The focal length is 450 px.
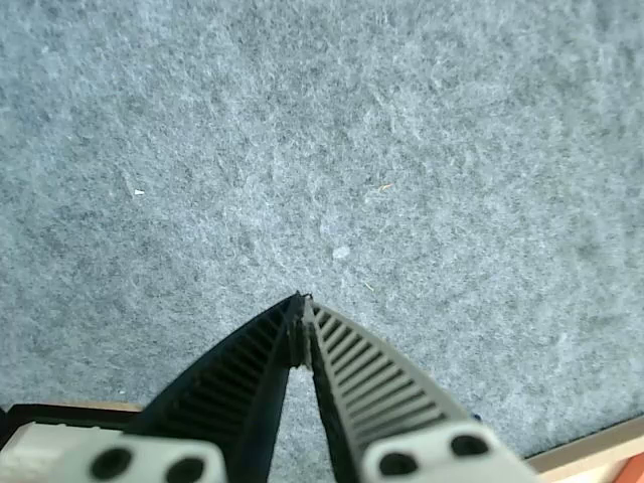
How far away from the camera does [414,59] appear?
0.443 ft

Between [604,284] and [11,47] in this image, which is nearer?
[11,47]

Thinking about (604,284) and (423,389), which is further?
(604,284)

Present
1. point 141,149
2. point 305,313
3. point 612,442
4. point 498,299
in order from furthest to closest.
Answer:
1. point 612,442
2. point 498,299
3. point 141,149
4. point 305,313

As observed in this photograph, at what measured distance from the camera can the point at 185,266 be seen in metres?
0.169

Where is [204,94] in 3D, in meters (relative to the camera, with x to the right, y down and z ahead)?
(-0.036, -0.046, 0.141)

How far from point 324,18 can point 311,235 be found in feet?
0.227

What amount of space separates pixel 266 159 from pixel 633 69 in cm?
11.4

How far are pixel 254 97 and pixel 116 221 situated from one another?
68 mm

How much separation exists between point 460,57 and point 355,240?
0.067 metres

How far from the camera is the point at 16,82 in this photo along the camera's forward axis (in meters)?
0.141

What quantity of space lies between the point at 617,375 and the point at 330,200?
140 mm

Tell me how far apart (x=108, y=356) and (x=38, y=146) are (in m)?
0.088

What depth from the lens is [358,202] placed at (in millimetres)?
155

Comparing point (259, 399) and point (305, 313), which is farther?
point (305, 313)

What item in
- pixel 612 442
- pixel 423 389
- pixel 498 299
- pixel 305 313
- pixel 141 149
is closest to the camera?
pixel 423 389

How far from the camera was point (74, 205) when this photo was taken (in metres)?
0.160

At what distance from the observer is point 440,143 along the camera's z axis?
14.6 cm

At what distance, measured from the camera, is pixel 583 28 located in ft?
0.425

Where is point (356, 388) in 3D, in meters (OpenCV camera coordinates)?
(0.007, 0.030, 0.093)

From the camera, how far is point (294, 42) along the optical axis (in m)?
0.134

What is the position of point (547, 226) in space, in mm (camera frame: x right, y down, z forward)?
(78, -5, 157)

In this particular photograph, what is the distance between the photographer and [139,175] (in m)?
0.154
